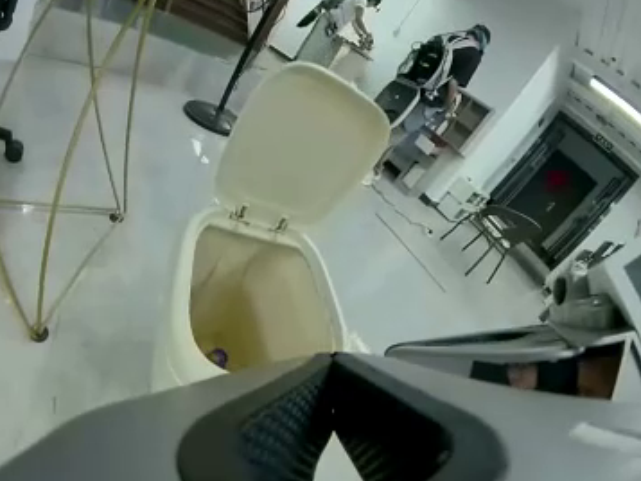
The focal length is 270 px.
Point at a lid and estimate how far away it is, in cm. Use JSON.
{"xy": [304, 137], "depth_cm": 32.8}
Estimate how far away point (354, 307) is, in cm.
102.8
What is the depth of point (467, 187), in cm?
316.5
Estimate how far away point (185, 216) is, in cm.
85.9
